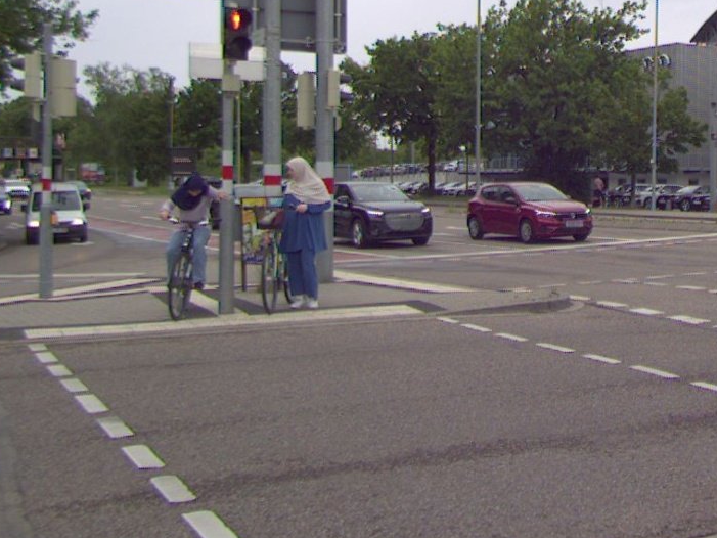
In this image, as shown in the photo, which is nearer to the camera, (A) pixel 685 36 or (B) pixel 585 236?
(B) pixel 585 236

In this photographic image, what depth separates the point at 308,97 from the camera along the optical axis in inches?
636

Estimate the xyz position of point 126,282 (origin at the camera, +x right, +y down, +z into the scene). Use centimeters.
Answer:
(-309, 15, 1484)

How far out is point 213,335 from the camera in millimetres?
9365

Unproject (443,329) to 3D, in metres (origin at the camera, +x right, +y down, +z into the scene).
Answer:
(0.81, 0.54, 9.47)

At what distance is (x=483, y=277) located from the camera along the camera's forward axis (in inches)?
568

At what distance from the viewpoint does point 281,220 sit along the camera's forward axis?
11.7 metres

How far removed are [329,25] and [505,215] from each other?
10268 millimetres

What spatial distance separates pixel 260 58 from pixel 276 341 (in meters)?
6.19

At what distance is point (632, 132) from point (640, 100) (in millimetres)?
1637

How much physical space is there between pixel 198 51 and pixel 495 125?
47.0 meters

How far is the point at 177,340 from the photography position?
9055 mm

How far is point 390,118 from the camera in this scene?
235 feet

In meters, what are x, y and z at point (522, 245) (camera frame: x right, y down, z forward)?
(3.36, -0.43, 20.53)

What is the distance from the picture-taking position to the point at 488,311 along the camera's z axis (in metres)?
10.8

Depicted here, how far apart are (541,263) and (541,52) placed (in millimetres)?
41590

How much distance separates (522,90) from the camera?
53500 millimetres

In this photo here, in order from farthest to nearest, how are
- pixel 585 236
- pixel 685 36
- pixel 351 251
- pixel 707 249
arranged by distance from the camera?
pixel 685 36
pixel 585 236
pixel 351 251
pixel 707 249

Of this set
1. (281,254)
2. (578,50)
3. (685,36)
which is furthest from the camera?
(685,36)

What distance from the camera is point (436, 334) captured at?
9.15 metres

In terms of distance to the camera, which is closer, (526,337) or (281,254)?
(526,337)

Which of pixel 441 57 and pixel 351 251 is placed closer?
pixel 351 251

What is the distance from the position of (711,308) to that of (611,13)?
4706 centimetres
